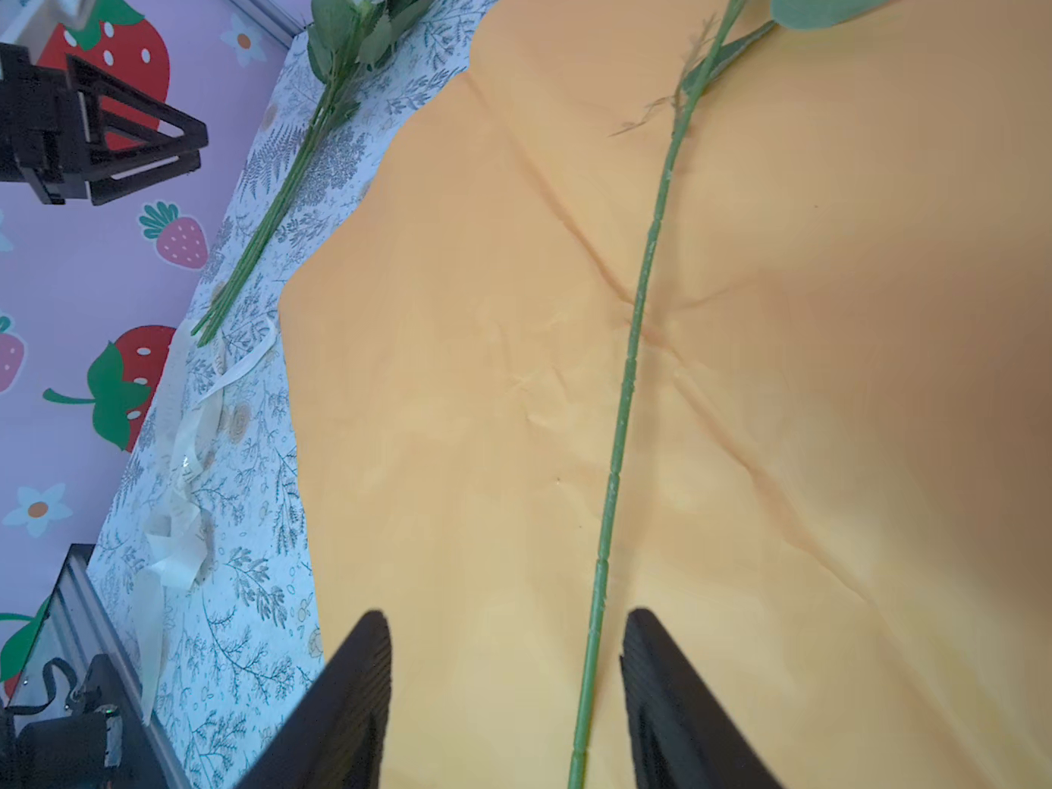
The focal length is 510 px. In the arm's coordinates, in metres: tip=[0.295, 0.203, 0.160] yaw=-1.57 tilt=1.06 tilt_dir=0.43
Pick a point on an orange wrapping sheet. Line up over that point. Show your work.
Orange wrapping sheet: at (927, 522)
Where the gripper would land: (717, 626)
Offset right in the image ≈ 0.075 m
Offset up in the image ≈ 0.030 m
Image right, in the arm's axes = (cos(yaw), sin(yaw)) = (cos(-1.57), sin(-1.57)) = (0.001, -1.000)
Image up, in the arm's axes = (-sin(yaw), cos(yaw)) = (1.000, 0.001)
Move = offset right × image right + offset up × image up = 0.075 × (0.001, -1.000) + 0.030 × (1.000, 0.001) = (0.030, -0.075) m
Target = tip + move = (0.295, 0.203) + (0.030, -0.075) = (0.325, 0.128) m
Length of the move = √(0.030² + (-0.075)²) = 0.081 m
Lined up to begin with (within 0.02 m)? 0.081 ≥ 0.02, so no
